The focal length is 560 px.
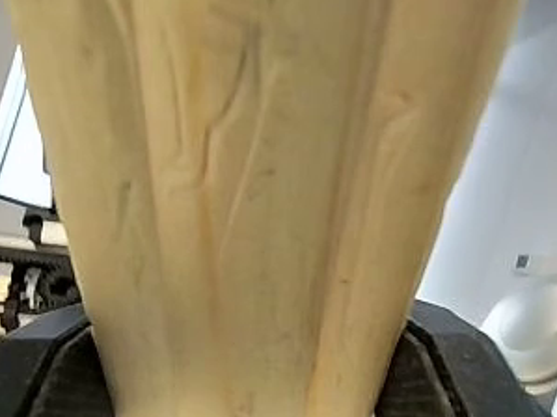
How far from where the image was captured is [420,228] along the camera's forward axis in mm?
63

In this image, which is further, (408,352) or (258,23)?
(408,352)

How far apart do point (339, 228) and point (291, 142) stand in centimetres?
1.1

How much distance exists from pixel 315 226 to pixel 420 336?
0.026 metres

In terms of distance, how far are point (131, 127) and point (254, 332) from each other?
0.098ft

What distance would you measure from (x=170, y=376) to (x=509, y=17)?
0.058 m

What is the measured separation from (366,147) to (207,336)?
31 millimetres

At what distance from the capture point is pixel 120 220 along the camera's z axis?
6.1 cm

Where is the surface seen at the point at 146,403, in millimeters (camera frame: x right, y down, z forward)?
(-19, 29, 80)

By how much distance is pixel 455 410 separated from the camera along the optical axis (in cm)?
6.3

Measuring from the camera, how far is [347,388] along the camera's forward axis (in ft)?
0.255

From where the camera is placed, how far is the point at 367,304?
0.069 m

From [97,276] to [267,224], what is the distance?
0.070 ft

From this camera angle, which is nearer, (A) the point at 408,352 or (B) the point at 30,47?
(B) the point at 30,47

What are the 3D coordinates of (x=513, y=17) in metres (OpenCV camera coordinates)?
(0.021, -0.017, 0.054)

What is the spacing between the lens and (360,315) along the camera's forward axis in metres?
0.070

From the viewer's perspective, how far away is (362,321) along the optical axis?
7.0 centimetres

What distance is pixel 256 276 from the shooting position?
0.065 meters

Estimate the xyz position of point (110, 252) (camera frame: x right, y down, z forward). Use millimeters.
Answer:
(-19, 5, 63)

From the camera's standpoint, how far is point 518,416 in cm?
6.1
